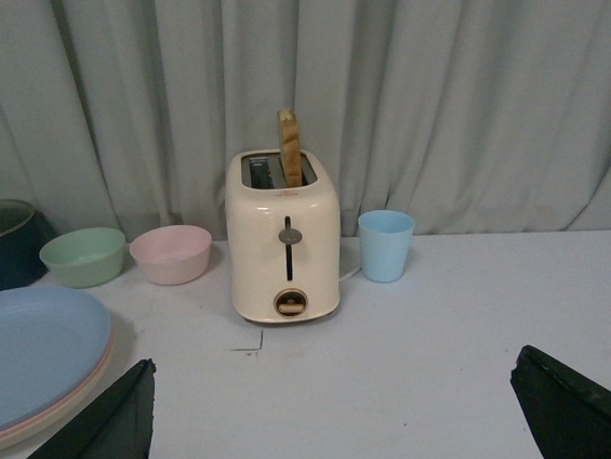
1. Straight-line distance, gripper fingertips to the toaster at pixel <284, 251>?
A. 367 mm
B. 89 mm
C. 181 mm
A. 367 mm
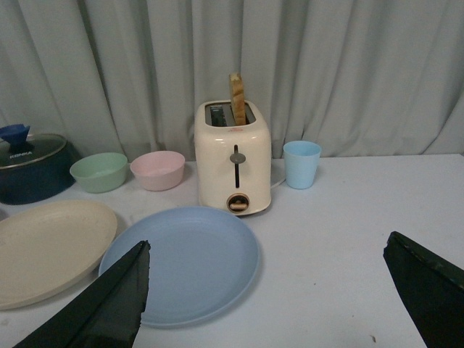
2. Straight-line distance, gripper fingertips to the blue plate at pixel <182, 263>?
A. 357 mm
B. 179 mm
A. 357 mm
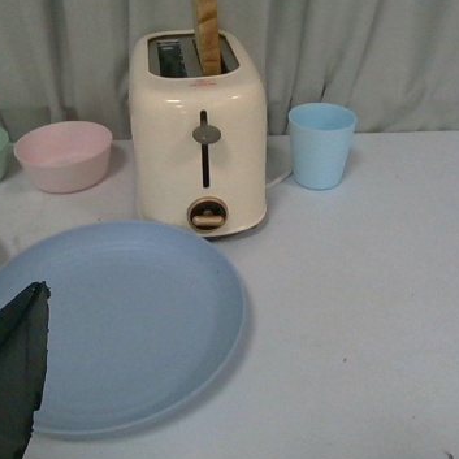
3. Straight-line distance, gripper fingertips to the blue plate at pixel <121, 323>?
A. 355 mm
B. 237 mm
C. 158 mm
A. 355 mm
